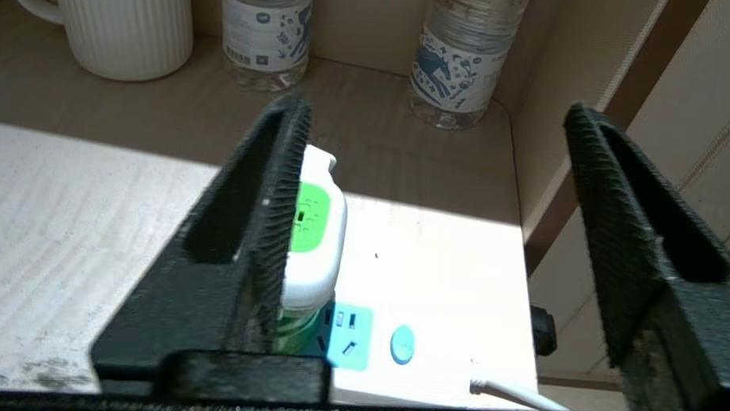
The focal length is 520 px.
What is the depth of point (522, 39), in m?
0.409
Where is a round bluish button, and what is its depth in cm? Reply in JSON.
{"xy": [402, 344], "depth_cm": 27.2}
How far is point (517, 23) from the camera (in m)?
0.353
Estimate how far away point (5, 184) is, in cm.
31.9
